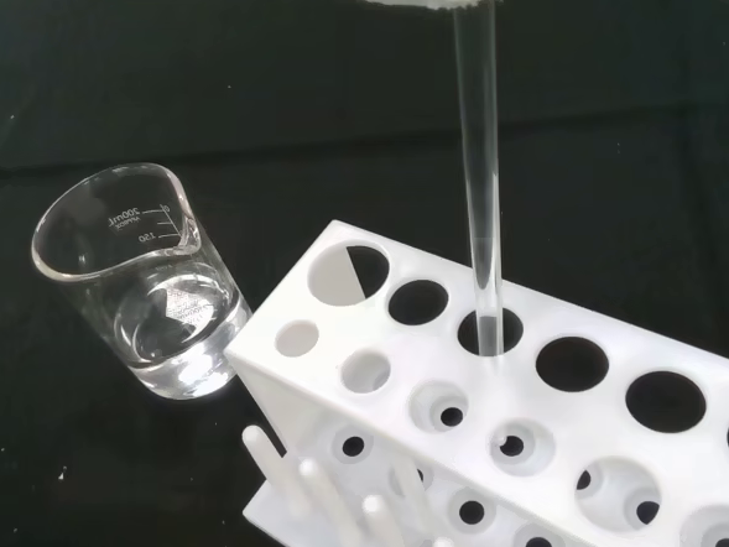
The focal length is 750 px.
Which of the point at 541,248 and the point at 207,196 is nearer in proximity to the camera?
the point at 541,248

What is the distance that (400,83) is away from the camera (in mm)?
501

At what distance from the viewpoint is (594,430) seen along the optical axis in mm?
222

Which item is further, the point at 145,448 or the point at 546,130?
the point at 546,130

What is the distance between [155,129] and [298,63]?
0.366 ft

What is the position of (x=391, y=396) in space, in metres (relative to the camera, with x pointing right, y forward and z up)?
(0.009, 0.243, -0.040)

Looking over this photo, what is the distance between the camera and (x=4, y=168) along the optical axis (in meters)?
0.54

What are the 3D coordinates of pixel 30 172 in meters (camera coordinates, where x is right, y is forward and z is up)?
(-0.233, 0.530, 0.070)

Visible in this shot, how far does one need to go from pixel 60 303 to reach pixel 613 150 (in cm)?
32.4

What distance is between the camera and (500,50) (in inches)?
19.62

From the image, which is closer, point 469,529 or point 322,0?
point 469,529

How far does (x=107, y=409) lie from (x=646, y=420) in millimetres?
254

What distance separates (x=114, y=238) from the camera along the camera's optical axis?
1.187 feet

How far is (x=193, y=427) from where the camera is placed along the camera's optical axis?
0.36 m

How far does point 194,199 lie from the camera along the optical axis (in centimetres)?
47.1

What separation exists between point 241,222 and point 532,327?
0.796 feet

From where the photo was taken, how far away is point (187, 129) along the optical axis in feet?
1.71

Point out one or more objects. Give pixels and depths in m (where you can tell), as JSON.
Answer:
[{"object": "white test tube rack", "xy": [552, 437], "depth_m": 0.226}, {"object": "clear glass rod", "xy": [480, 178]}, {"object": "small glass beaker", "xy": [145, 290]}]
